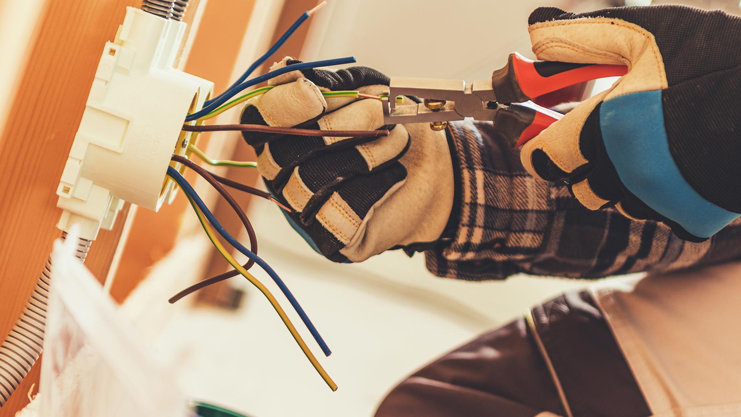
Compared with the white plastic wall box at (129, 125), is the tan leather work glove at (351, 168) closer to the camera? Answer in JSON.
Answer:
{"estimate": false}
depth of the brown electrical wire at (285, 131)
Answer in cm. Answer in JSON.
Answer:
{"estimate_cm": 28.7}
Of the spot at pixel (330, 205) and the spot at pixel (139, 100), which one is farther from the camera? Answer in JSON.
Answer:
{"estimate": "spot at pixel (330, 205)"}
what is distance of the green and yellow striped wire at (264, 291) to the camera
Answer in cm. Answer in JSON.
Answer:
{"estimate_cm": 28.7}
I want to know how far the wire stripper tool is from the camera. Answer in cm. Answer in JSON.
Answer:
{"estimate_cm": 29.8}
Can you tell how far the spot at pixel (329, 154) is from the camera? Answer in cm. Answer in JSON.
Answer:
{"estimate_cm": 31.0}
